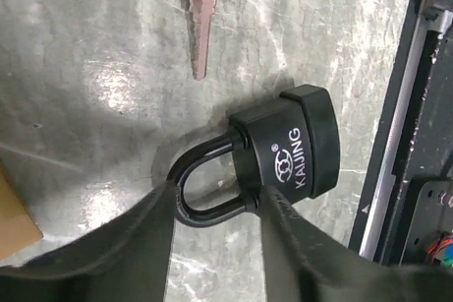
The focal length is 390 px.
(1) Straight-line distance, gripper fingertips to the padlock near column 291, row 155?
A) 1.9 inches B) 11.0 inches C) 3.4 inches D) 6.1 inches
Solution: A
